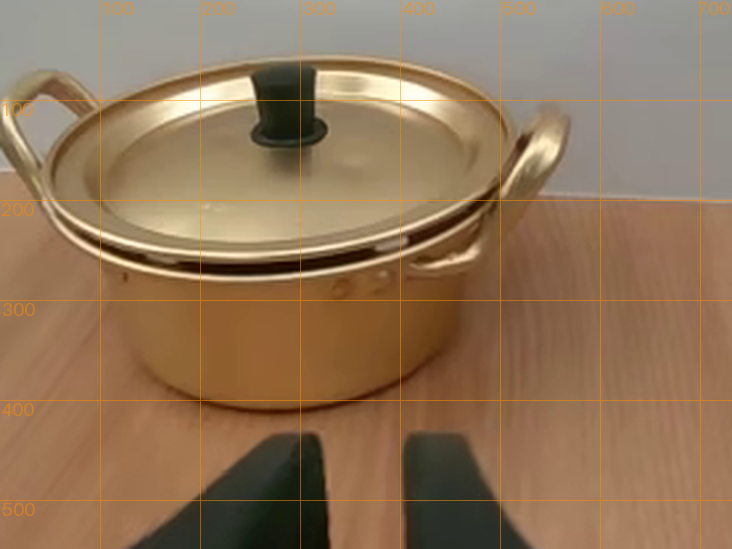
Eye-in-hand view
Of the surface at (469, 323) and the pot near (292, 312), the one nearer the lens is the pot near (292, 312).
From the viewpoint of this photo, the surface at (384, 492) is 0.33m away.
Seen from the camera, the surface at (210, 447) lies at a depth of 0.36m.
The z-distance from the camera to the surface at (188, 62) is 0.49m.
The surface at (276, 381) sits 0.36m from the camera.
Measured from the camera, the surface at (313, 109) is 0.37m away.
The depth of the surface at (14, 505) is 0.34m.
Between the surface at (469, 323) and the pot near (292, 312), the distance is 0.10m.
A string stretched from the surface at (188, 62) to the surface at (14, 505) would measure 0.23m.
